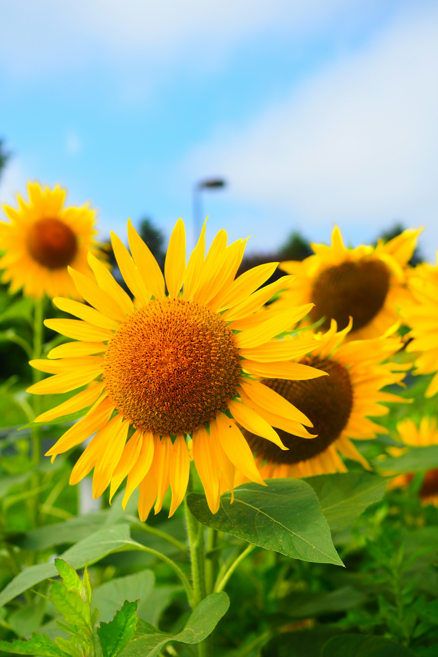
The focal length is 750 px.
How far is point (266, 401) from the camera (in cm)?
57.1
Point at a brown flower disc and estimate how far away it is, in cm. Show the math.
Position in the image: (171, 366)
Edge pixels: (119, 410), (224, 322)
Span in pixels = sqrt((224 - 119)^2 + (410 - 322)^2) = 137 px
True span ≈ 10.5 cm
Depth = focal length * true span / span in pixels = 750 * 10.5 / 137 = 57.5 cm
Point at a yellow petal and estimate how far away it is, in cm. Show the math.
Position in the image: (206, 467)
Edge pixels: (199, 428), (215, 512)
Span in pixels = sqrt((215 - 199)^2 + (512 - 428)^2) = 86 px
True span ≈ 6.5 cm
Depth = focal length * true span / span in pixels = 750 * 6.5 / 86 = 56.7 cm
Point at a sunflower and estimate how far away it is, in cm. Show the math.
Position in the image: (173, 369)
Edge pixels: (110, 493), (238, 240)
Span in pixels = sqrt((238 - 110)^2 + (493 - 240)^2) = 284 px
True span ≈ 21.9 cm
Depth = focal length * true span / span in pixels = 750 * 21.9 / 284 = 57.8 cm
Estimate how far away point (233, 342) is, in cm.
58.0
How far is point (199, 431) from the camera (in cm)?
57.9
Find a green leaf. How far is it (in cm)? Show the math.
Position in the image: (272, 518)
Edge pixels: (188, 496), (330, 535)
Span in pixels = sqrt((330 - 188)^2 + (535 - 496)^2) = 147 px
True span ≈ 10.6 cm
Depth = focal length * true span / span in pixels = 750 * 10.6 / 147 = 54.1 cm
